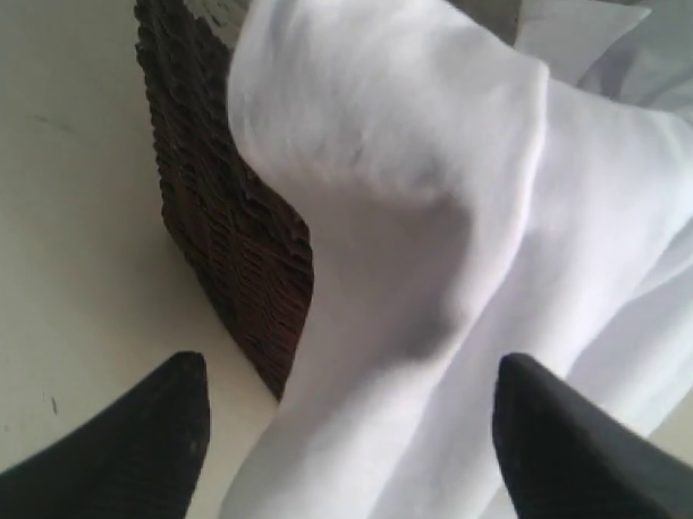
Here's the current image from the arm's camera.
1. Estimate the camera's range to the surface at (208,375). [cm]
Depth: 45.0 centimeters.
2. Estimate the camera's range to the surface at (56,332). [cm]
Depth: 44.3 centimeters.
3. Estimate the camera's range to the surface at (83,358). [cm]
Depth: 43.7 centimeters.
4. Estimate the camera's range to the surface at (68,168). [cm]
Depth: 52.6 centimeters.
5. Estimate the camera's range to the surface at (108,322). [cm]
Depth: 45.5 centimeters.
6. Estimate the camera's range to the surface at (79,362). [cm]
Depth: 43.5 centimeters.
